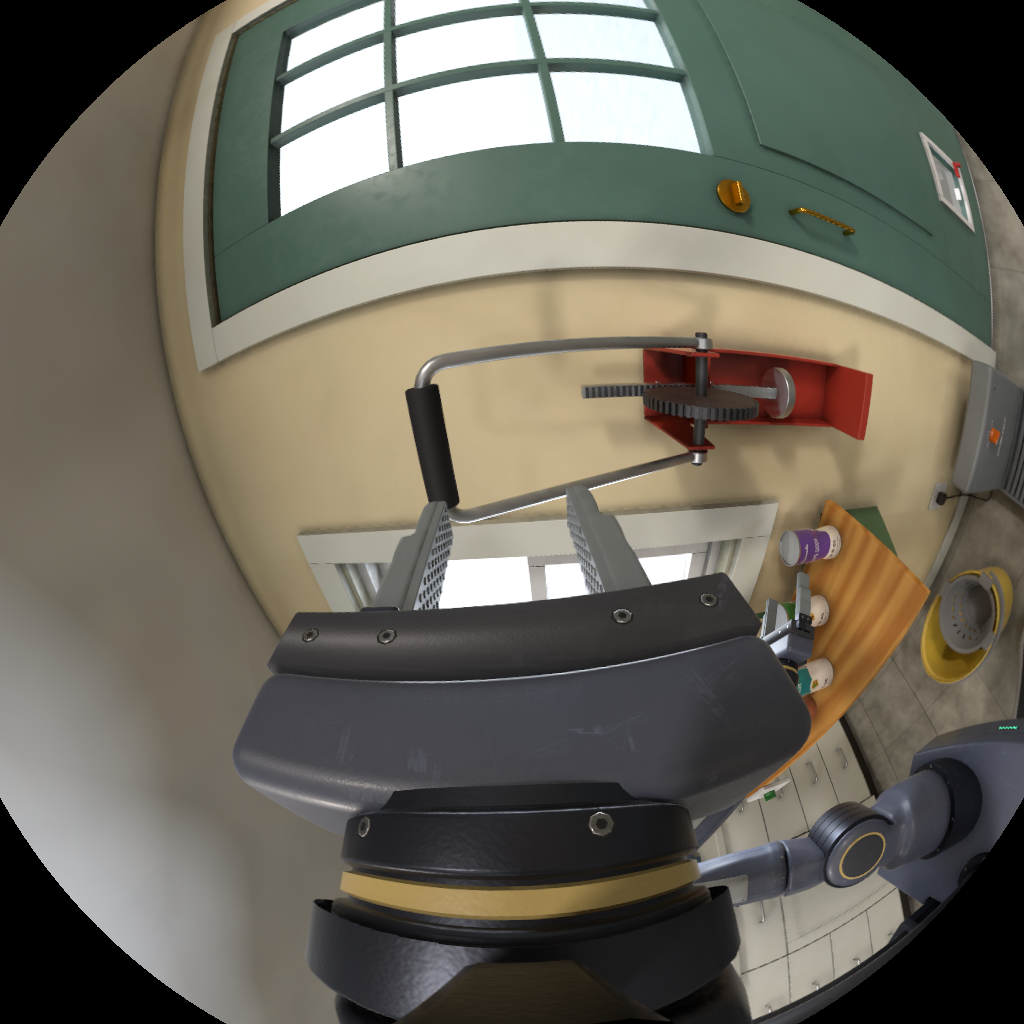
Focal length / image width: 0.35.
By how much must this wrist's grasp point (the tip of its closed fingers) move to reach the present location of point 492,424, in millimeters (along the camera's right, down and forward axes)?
(-27, -132, 355)

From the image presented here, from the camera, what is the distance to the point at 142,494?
17.08 inches

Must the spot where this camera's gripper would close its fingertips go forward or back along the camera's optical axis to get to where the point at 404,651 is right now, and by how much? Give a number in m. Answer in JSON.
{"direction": "back", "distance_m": 0.098}

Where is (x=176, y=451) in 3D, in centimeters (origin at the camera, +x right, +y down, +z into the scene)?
(-74.6, -13.4, 52.6)

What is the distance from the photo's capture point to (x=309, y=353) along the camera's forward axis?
472 mm

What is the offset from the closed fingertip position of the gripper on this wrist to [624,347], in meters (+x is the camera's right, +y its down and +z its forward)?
(0.104, -0.149, 0.121)

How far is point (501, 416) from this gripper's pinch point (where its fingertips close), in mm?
376

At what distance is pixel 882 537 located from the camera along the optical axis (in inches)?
16.68

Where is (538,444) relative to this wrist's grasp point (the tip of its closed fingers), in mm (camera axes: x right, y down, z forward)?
(42, -103, 365)

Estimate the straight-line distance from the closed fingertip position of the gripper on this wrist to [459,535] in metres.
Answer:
0.442

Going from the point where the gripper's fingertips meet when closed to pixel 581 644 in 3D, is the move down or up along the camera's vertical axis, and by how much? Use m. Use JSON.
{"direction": "down", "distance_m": 0.025}

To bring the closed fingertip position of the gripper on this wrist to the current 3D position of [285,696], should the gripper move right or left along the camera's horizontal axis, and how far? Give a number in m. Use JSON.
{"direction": "left", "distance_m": 0.044}

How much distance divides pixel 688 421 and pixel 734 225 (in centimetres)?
33.7

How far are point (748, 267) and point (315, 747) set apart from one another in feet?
2.069

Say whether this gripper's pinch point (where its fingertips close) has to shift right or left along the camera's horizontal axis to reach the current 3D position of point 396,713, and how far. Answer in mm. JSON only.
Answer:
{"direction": "left", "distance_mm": 18}

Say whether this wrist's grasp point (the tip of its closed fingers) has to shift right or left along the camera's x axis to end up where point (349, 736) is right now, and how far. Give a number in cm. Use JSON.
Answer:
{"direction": "left", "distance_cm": 2.6}

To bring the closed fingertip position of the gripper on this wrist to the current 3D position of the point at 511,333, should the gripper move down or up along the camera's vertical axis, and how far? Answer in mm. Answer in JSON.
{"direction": "up", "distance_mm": 250}

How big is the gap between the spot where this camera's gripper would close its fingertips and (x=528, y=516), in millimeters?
427

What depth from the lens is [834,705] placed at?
0.414 metres

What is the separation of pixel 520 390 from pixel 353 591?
0.548 metres
